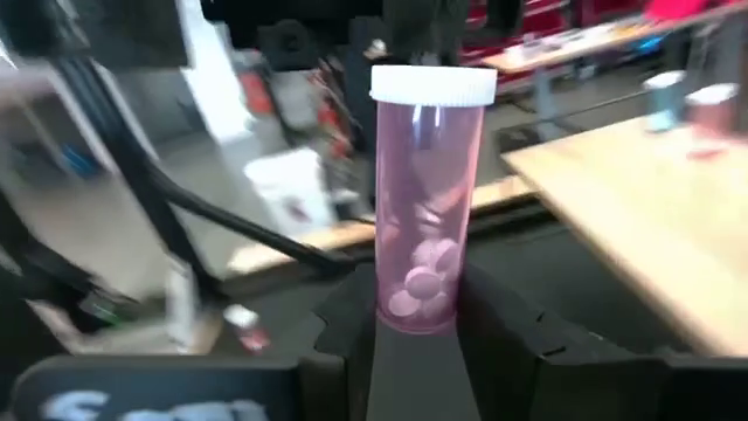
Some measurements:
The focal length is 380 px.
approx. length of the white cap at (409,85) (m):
0.025
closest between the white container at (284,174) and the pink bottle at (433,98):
pink bottle
